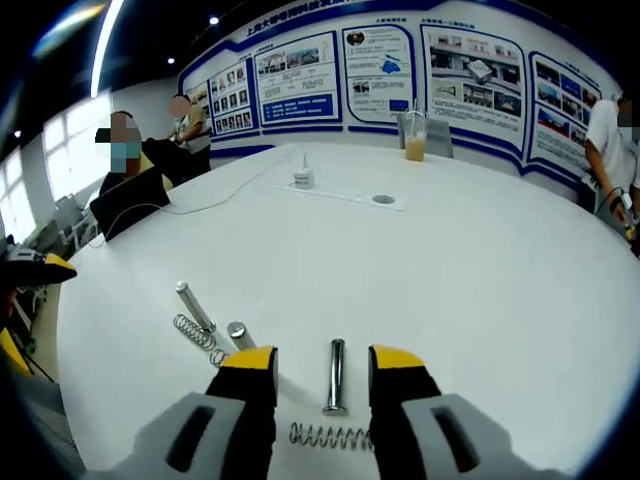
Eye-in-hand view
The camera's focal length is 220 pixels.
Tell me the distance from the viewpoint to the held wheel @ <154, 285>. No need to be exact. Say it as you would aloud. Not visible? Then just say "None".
None

